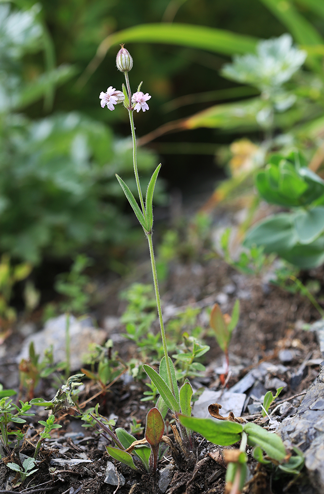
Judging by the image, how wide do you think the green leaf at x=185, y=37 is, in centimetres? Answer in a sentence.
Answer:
The physical width of the green leaf at x=185, y=37 comes out to 2.2 centimetres.
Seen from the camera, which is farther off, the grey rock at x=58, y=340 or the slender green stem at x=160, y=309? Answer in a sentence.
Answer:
Out of the grey rock at x=58, y=340 and the slender green stem at x=160, y=309, the one further from the camera is the grey rock.
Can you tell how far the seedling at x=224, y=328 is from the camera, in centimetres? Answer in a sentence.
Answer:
The seedling at x=224, y=328 has a depth from the camera of 35.5 centimetres.
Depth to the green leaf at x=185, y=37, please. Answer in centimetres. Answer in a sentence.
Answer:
Looking through the camera, the green leaf at x=185, y=37 is about 57.7 centimetres away.
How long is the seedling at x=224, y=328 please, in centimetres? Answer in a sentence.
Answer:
The estimated length of the seedling at x=224, y=328 is 4.4 centimetres.
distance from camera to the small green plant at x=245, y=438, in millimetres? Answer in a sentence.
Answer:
The camera is separated from the small green plant at x=245, y=438 by 268 millimetres.
